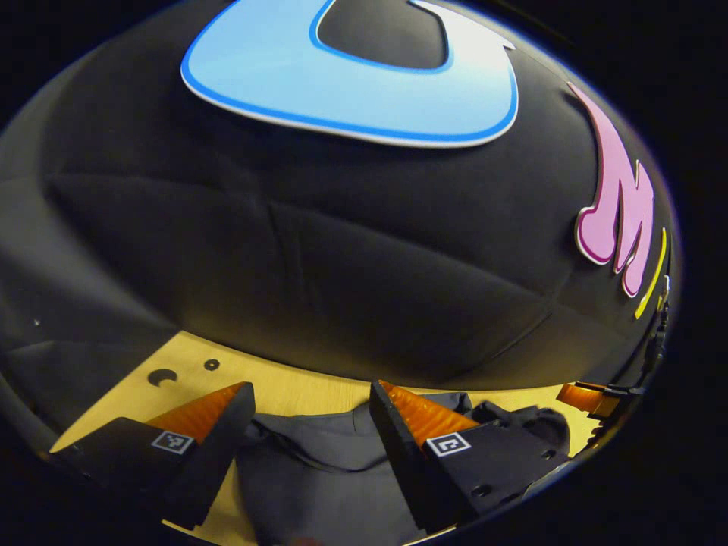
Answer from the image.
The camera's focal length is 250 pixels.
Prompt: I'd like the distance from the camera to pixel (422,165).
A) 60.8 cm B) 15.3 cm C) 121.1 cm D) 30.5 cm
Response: B)

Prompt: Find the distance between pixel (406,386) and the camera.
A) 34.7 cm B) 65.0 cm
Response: A)

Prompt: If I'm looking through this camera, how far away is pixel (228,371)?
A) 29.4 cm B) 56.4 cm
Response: A)

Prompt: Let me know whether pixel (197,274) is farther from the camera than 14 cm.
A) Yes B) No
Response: A)

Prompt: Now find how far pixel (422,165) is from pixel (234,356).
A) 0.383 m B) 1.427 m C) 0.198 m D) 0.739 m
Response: A)

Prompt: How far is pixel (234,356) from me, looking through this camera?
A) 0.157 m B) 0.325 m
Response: B)

